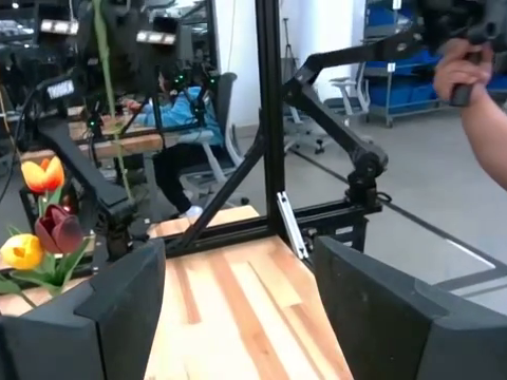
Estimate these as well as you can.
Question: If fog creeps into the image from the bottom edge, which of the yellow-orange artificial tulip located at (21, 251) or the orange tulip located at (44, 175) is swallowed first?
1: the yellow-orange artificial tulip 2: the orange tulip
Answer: 1

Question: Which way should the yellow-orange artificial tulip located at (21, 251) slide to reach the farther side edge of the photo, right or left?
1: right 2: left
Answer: 1

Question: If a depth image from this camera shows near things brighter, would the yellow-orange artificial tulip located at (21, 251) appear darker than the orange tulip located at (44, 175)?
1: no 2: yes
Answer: 1

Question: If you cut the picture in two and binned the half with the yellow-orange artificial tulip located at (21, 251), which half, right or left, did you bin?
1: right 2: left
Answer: 2

